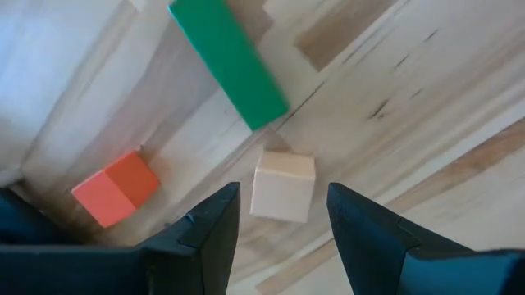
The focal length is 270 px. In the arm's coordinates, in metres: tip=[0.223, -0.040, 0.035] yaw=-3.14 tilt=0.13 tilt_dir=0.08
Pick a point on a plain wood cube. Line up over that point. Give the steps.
Plain wood cube: at (285, 170)
Where the gripper would land: (291, 163)
Gap right in the image: about -0.003 m
Gap up in the image: about -0.003 m
Image right, in the arm's axes = (cos(yaw), sin(yaw)) = (cos(-3.14), sin(-3.14)) = (-1.000, -0.002)
Image up, in the arm's axes = (-sin(yaw), cos(yaw)) = (0.002, -1.000)
Move = gap right * image right + gap up * image up = -0.003 * (-1.000, -0.002) + (-0.003) * (0.002, -1.000) = (0.003, 0.003) m
New position = tip + move = (0.223, -0.040) + (0.003, 0.003) = (0.226, -0.037) m
Distance to move = sqrt(0.003^2 + 0.003^2) = 0.004 m
Lined up to begin with (within 0.02 m)? 0.004 < 0.02, so yes
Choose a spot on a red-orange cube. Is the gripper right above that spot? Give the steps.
Red-orange cube: at (113, 192)
Where the gripper would land: (291, 163)
Gap right in the image: about -0.099 m
Gap up in the image: about -0.018 m
Image right, in the arm's axes = (cos(yaw), sin(yaw)) = (cos(-3.14), sin(-3.14)) = (-1.000, -0.002)
Image up, in the arm's axes = (-sin(yaw), cos(yaw)) = (0.002, -1.000)
Move = gap right * image right + gap up * image up = -0.099 * (-1.000, -0.002) + (-0.018) * (0.002, -1.000) = (0.099, 0.018) m
New position = tip + move = (0.223, -0.040) + (0.099, 0.018) = (0.322, -0.022) m
Distance to move = sqrt(0.099^2 + 0.018^2) = 0.101 m
Lined up (within 0.02 m)? 0.101 >= 0.02, so no
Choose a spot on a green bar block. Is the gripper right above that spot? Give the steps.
Green bar block: at (205, 17)
Where the gripper would land: (291, 163)
Gap right in the image: about -0.043 m
Gap up in the image: about 0.071 m
Image right, in the arm's axes = (cos(yaw), sin(yaw)) = (cos(-3.14), sin(-3.14)) = (-1.000, -0.002)
Image up, in the arm's axes = (-sin(yaw), cos(yaw)) = (0.002, -1.000)
Move = gap right * image right + gap up * image up = -0.043 * (-1.000, -0.002) + 0.071 * (0.002, -1.000) = (0.043, -0.071) m
New position = tip + move = (0.223, -0.040) + (0.043, -0.071) = (0.266, -0.111) m
Distance to move = sqrt(0.043^2 + (-0.071)^2) = 0.083 m
Lined up (within 0.02 m)? 0.083 >= 0.02, so no
